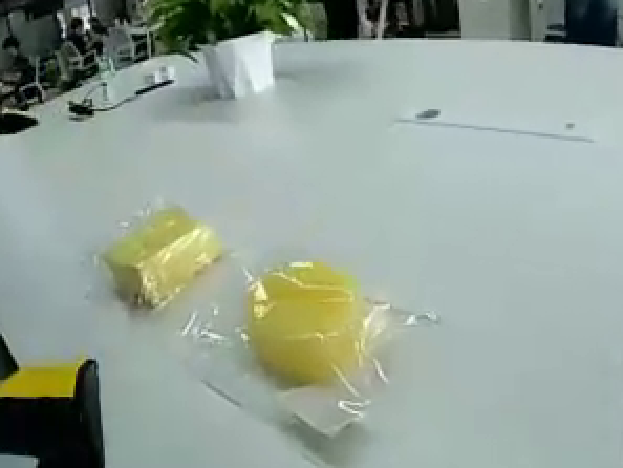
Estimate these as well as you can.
<question>In the real world, how wide is the round yellow block? (in cm) Round it. Reply in plain English.</question>
<answer>7 centimeters or so.</answer>
<question>I'd like to know the distance between the round yellow block seen at [307, 309] and the potted plant seen at [223, 5]. (in cm) Round it. Reply in plain English.</question>
<answer>Best guess: 66 centimeters.</answer>
<question>Need to know the nearer one: the potted plant seen at [223, 5] or the round yellow block. Reply in plain English.</question>
<answer>Going with the round yellow block.</answer>
